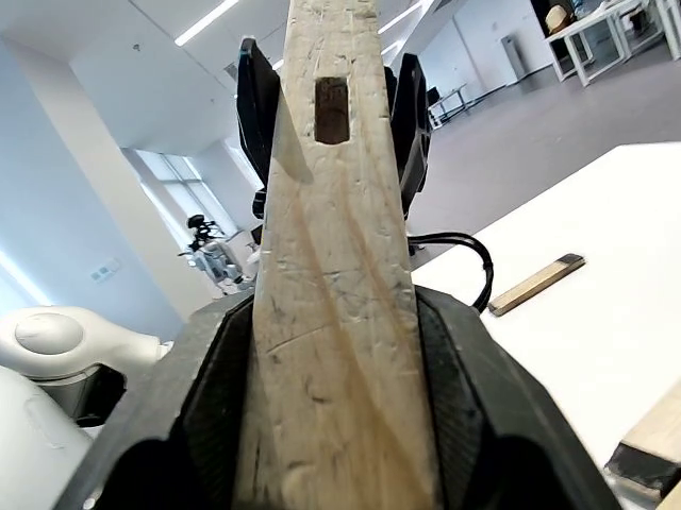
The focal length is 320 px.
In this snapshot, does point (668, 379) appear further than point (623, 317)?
No

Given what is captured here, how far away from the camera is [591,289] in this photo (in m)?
0.379

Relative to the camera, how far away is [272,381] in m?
0.071

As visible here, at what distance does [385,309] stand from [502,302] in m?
0.420

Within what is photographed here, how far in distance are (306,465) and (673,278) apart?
43.4 cm

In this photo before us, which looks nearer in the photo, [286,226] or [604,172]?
[286,226]

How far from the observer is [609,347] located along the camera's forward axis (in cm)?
30.7

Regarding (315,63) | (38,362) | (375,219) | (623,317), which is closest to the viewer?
(375,219)

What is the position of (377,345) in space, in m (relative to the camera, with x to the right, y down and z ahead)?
(0.009, 0.016, 0.074)

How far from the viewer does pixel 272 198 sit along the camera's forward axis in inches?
3.64

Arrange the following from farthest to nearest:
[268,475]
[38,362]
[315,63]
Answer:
[38,362], [315,63], [268,475]

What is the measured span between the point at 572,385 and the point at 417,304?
307 millimetres

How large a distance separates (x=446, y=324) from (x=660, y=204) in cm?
54.6

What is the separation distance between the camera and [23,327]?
244mm

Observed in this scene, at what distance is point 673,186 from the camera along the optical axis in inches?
17.13

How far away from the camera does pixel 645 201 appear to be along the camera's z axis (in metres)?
0.447

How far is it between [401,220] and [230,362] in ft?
0.182

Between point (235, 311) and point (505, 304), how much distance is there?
43.6 centimetres

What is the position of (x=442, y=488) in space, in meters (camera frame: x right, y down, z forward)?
(0.021, 0.042, 0.064)

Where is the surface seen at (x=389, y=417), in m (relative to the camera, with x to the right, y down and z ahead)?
(0.011, 0.030, 0.068)

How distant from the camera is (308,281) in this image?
0.081m

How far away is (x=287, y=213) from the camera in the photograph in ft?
0.296

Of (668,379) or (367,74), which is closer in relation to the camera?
(367,74)
